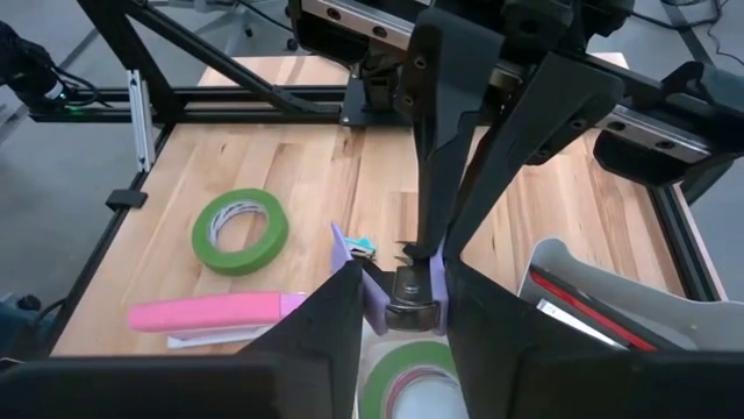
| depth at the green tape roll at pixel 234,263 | 46 cm |
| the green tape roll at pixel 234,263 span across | 12 cm |
